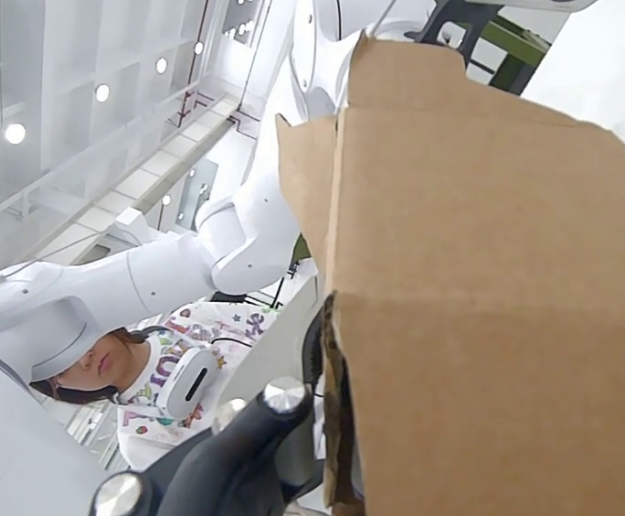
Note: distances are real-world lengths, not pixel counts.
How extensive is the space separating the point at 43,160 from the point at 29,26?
1413 millimetres

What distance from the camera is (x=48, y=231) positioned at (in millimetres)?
5314

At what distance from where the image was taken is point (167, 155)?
6230 mm

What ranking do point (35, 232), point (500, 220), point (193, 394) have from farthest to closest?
1. point (35, 232)
2. point (193, 394)
3. point (500, 220)

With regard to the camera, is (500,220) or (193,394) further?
(193,394)

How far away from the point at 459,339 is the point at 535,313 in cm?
1.3

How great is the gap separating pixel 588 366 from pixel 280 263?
487 mm

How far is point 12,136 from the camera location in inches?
183.13

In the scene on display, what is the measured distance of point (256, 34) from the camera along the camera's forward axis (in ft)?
19.170

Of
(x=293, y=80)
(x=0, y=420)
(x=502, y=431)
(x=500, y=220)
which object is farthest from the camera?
(x=0, y=420)

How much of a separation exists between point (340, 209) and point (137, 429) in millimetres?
925

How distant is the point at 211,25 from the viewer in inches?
240.69

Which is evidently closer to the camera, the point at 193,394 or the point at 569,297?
the point at 569,297

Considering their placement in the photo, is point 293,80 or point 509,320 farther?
point 293,80

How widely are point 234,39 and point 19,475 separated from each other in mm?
6545

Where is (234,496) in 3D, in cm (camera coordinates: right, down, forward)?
(-1.2, 3.7, 6.8)

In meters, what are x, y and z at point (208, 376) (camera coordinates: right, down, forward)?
(-0.215, 0.241, 0.917)

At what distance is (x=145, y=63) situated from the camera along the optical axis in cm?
580.5

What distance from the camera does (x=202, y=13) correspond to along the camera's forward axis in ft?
20.075

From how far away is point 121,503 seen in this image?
0.070 metres

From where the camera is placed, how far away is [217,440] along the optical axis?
7.6 cm

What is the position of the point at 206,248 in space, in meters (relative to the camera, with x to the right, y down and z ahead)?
(-0.130, -0.014, 0.551)
